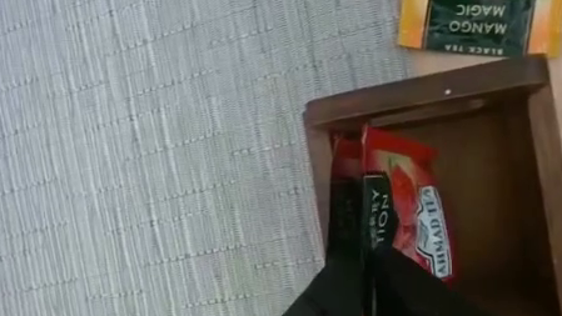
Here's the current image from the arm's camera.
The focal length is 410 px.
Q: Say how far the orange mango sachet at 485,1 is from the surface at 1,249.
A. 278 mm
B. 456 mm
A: A. 278 mm
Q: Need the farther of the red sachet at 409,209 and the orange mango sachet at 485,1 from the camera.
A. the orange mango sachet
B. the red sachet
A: A. the orange mango sachet
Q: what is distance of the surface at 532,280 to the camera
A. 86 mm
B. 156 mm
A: B. 156 mm
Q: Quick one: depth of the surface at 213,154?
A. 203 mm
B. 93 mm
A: A. 203 mm
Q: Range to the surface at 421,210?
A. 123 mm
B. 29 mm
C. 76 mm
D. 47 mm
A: A. 123 mm
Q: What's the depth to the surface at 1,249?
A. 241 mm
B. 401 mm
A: A. 241 mm
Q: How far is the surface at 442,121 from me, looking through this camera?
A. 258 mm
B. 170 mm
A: B. 170 mm
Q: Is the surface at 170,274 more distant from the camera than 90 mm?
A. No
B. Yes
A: B. Yes
